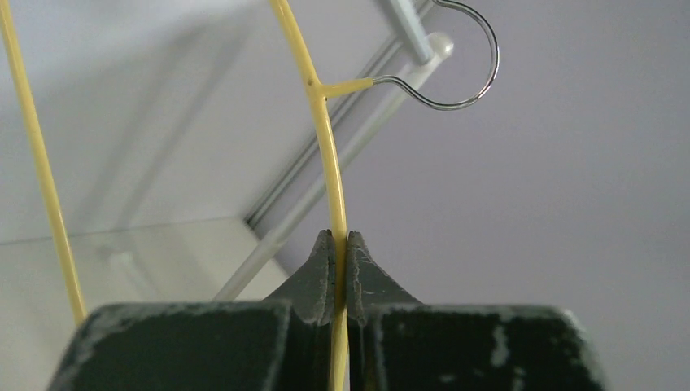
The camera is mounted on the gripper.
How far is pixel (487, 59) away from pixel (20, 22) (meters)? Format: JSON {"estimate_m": 0.725}
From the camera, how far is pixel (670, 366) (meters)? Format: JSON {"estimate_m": 0.615}
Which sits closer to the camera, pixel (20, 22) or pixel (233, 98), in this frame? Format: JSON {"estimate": "pixel (20, 22)"}
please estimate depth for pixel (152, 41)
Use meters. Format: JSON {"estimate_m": 0.413}
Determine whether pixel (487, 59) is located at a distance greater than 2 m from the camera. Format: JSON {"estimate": false}
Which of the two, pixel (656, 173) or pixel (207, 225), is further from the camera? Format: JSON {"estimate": "pixel (207, 225)"}
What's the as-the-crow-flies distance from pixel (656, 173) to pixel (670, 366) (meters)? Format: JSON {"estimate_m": 0.340}
